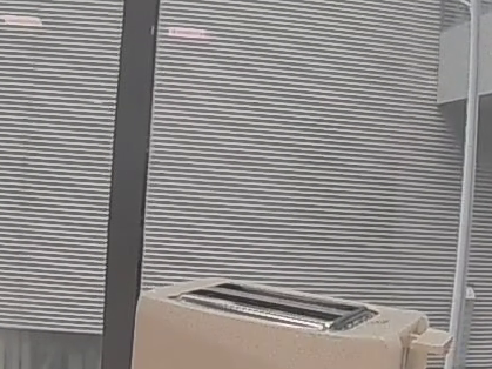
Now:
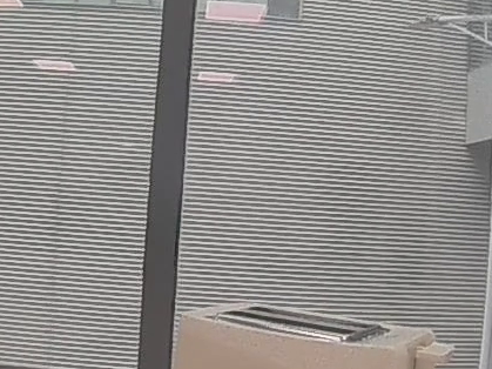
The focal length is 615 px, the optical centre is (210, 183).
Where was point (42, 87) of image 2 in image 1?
[8, 42]
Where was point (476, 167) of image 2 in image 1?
[448, 129]
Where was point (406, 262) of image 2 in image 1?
[382, 228]
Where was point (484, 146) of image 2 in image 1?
[456, 106]
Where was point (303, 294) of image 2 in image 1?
[272, 254]
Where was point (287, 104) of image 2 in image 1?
[259, 61]
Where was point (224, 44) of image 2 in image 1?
out of view
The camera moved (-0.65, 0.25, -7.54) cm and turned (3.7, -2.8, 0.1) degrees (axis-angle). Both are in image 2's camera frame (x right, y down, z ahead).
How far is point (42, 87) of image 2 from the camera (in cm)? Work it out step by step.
In image 1: (8, 42)
Lens distortion: too large to triangulate
Estimated depth ≈ 155.3 cm
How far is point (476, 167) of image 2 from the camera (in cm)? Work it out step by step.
In image 1: (448, 129)
Lens distortion: too large to triangulate
Estimated depth ≈ 156.3 cm
